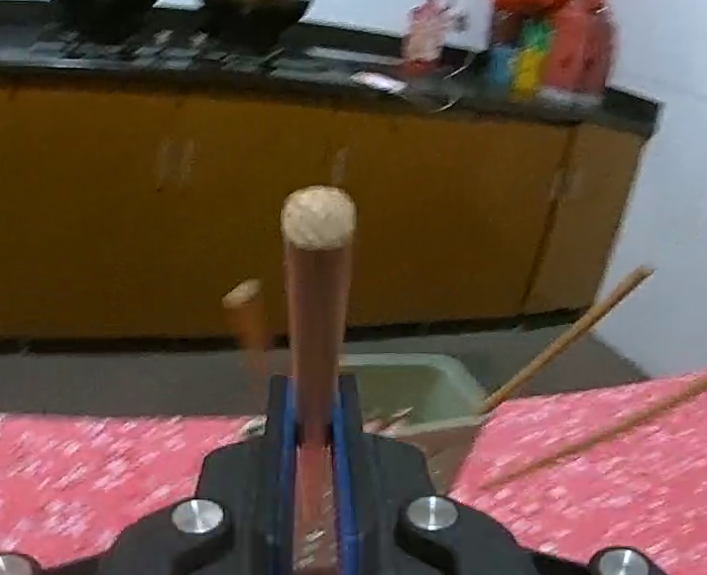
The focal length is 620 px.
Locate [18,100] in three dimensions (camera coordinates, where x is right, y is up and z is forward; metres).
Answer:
(-0.704, 0.388, 1.127)

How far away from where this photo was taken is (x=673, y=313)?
1865 mm

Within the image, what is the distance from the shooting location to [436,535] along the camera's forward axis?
0.254 ft

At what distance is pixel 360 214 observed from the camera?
63.26 inches

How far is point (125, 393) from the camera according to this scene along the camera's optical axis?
55.68 inches

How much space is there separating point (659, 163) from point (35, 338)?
1975 millimetres

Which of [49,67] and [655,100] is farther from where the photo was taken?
[655,100]

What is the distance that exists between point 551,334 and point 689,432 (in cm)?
153.7

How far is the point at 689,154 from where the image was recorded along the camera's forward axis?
5.797ft

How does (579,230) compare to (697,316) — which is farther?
(579,230)

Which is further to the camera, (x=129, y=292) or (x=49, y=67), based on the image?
(x=129, y=292)

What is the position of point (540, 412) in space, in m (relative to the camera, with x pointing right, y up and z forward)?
(0.190, -0.128, 0.604)

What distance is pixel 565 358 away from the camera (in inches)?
78.01

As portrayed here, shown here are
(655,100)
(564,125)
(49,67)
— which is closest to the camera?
(49,67)

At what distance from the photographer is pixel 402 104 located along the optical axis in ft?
4.91

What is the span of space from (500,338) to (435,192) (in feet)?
2.02

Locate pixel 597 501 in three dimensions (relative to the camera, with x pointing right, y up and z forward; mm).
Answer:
(214, -189, 490)

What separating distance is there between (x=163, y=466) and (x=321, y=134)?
1136mm

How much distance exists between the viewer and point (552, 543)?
17.27 inches

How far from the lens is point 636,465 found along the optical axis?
54.4 centimetres

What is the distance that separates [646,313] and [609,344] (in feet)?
0.69

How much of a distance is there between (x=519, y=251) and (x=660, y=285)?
527mm

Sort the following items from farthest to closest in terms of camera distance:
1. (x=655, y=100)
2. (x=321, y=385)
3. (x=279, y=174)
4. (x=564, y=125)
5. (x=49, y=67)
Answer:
(x=655, y=100), (x=564, y=125), (x=279, y=174), (x=49, y=67), (x=321, y=385)
